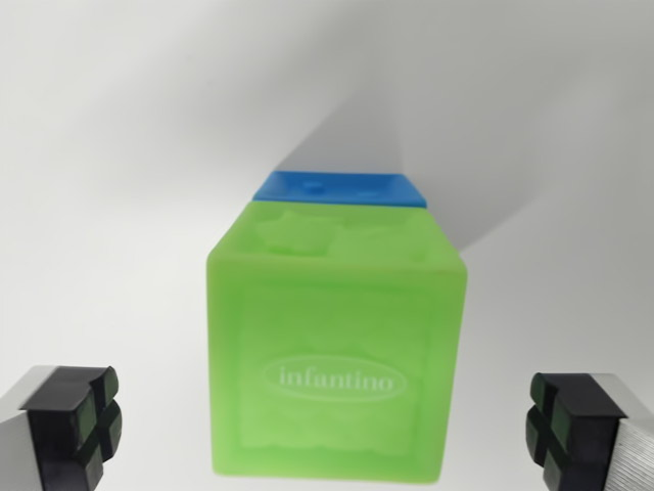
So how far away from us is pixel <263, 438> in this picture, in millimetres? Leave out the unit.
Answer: 119
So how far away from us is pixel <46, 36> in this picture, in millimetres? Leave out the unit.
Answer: 191
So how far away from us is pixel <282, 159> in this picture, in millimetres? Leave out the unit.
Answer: 204
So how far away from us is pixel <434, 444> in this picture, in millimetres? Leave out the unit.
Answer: 118
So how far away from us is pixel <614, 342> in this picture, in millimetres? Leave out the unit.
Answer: 227
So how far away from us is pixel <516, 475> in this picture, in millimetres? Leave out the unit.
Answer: 249
